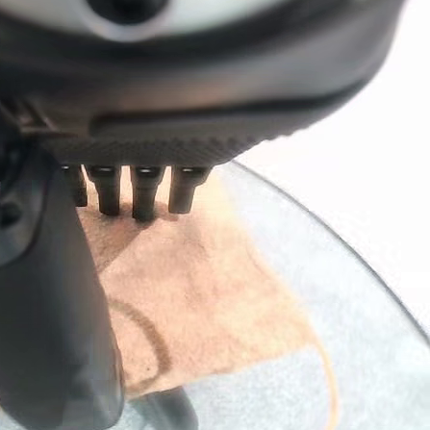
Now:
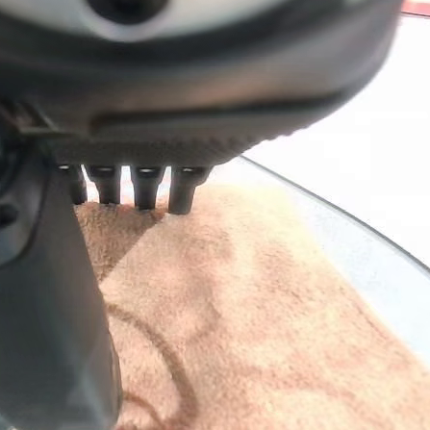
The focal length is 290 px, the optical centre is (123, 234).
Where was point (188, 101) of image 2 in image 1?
on the gripper
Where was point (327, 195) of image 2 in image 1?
[251, 169]
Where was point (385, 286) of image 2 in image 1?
[283, 242]
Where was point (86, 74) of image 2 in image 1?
on the gripper
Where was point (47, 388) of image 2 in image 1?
on the gripper
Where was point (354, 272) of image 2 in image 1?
[261, 232]
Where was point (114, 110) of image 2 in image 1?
on the gripper
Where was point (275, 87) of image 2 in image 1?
on the gripper
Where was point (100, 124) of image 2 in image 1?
on the gripper
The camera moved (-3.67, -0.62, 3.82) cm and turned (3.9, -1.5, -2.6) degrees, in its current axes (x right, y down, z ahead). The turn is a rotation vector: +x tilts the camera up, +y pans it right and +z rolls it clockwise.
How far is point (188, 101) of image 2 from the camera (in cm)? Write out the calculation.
Same point in image 1: it moves with the camera, so can't triangulate
Depth by eye ≈ 5.1 cm
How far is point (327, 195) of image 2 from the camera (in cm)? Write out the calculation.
Same point in image 1: (251, 169)
Lens distortion: small
Without the rotation = (251, 169) rotated by (-3.9, 1.5, 2.6) degrees = (261, 195)
Disparity in x = 261 − 327 = -66 px
Pixels from centre = 261 − 123 = 138 px
Depth = (focal length × move right − pixels from centre × move ahead) ÷ disparity = (290 × (-3.67) − 138 × 3.82) ÷ (-66) = (-1064.3 − 527.16) ÷ (-66) = -1591.46 ÷ (-66) = 24.1 cm
